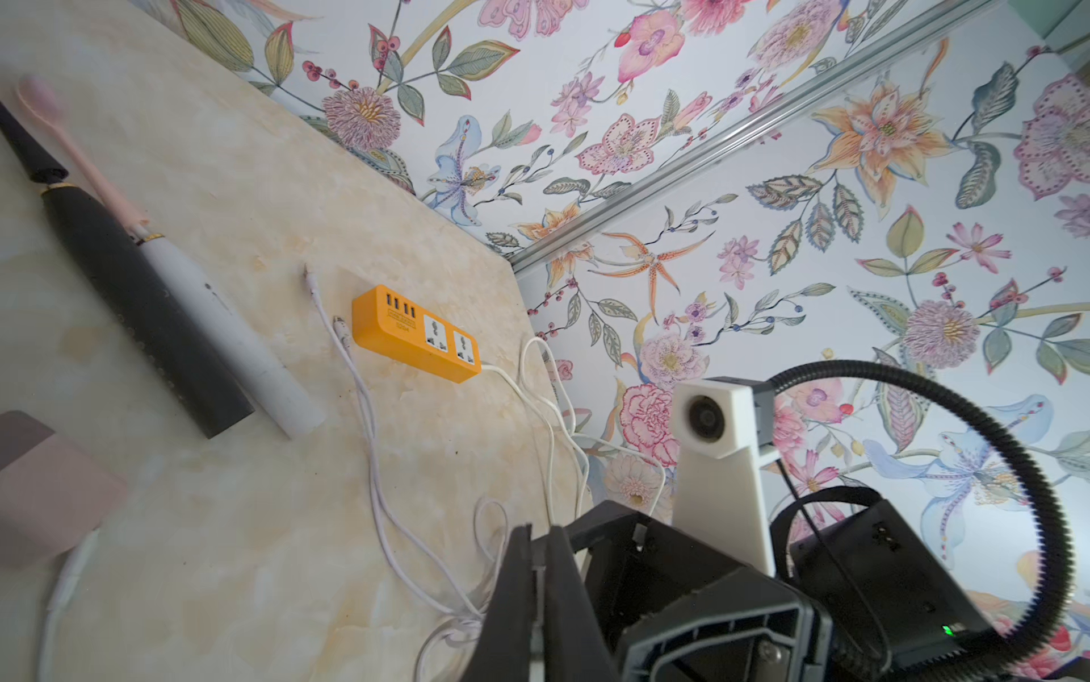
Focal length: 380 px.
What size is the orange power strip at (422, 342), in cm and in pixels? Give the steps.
True span ≈ 15.5 cm
Endpoints: (352, 305), (479, 373)
Apparent span = √((479 - 352)² + (373 - 305)²) = 144 px
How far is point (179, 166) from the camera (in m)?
0.26
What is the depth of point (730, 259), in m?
0.75
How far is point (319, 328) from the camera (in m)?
0.31
